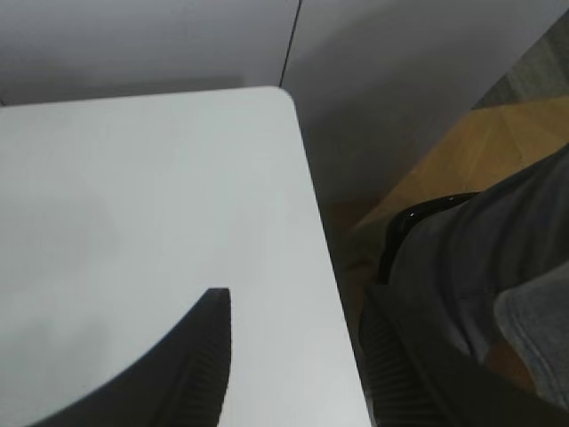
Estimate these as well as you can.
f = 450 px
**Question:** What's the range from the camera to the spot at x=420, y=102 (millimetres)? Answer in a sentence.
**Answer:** The spot at x=420, y=102 appears at a camera distance of 810 millimetres.

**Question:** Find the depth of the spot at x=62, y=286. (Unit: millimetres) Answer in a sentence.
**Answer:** Measured from the camera, the spot at x=62, y=286 is 400 millimetres away.

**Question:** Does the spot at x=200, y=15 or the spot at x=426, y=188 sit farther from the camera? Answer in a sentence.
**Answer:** As for the spot at x=200, y=15 and the spot at x=426, y=188, the farther away is the spot at x=426, y=188.

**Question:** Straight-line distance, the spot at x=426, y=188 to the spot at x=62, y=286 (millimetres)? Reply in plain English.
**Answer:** Straight-line distance, the spot at x=426, y=188 to the spot at x=62, y=286: 1225 millimetres.

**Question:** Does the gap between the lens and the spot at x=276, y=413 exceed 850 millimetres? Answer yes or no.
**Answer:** No.

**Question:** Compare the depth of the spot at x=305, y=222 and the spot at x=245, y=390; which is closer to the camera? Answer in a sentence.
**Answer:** In the depth comparison of the spot at x=305, y=222 and the spot at x=245, y=390, the closer one is the spot at x=245, y=390.

